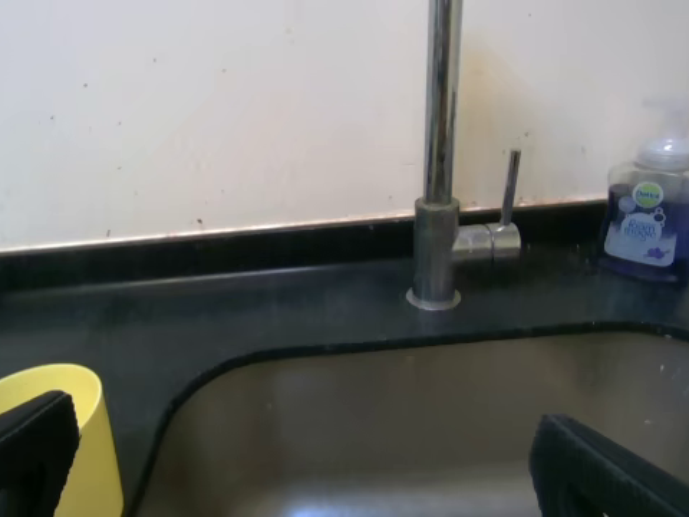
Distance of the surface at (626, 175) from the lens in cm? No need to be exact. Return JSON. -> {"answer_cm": 45}
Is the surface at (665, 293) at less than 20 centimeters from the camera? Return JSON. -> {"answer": false}
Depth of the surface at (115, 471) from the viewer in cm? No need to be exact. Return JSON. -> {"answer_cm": 24}
